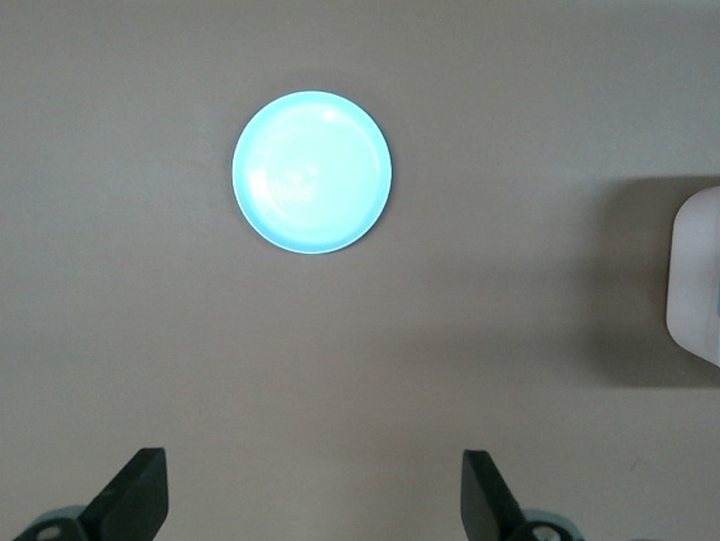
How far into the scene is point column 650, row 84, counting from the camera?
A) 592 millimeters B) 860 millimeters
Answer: A
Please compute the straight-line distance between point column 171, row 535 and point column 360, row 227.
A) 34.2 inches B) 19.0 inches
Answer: B
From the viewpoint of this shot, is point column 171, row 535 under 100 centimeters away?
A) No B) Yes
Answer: B
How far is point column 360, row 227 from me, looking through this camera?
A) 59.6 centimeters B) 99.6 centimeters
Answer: A
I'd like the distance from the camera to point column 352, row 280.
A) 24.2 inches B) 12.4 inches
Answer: A
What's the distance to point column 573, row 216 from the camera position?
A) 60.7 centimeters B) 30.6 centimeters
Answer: A
